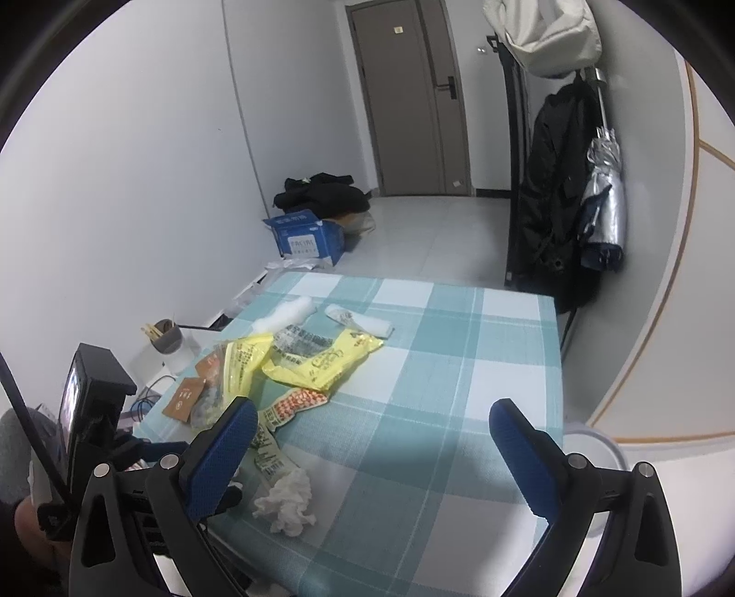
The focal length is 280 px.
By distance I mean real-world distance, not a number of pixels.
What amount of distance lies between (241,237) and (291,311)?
3.259ft

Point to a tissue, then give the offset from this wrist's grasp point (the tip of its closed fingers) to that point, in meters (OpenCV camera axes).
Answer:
(287,502), offset (-0.063, 0.097, 0.037)

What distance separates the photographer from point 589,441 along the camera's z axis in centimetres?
34.3

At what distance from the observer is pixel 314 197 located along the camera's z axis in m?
1.172

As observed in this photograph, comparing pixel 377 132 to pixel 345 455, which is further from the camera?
pixel 377 132

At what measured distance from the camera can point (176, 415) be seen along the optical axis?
0.255 m

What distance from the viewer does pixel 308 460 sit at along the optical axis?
0.212 m

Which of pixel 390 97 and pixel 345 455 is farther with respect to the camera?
pixel 390 97

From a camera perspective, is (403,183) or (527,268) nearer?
(527,268)

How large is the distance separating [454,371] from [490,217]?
1.757 metres

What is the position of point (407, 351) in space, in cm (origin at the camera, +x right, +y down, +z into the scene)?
(3.6, 3.5, 29.4)

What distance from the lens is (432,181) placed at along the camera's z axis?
2.211 m

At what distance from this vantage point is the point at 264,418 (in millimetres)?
246

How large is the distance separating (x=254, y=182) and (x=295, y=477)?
1335mm

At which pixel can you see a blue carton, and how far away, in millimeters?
[307,237], 1308 millimeters

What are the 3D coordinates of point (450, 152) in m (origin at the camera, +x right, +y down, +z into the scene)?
(0.644, -1.369, 1.987)

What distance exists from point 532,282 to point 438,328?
0.838 feet

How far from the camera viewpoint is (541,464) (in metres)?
0.063

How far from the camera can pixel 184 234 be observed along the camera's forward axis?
0.864 m
